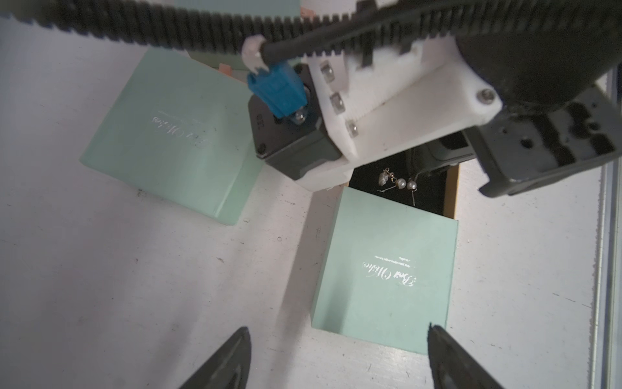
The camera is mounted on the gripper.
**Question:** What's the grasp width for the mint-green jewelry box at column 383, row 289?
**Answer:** 9.2 cm.

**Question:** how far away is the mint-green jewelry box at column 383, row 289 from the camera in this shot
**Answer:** 14.8 cm.

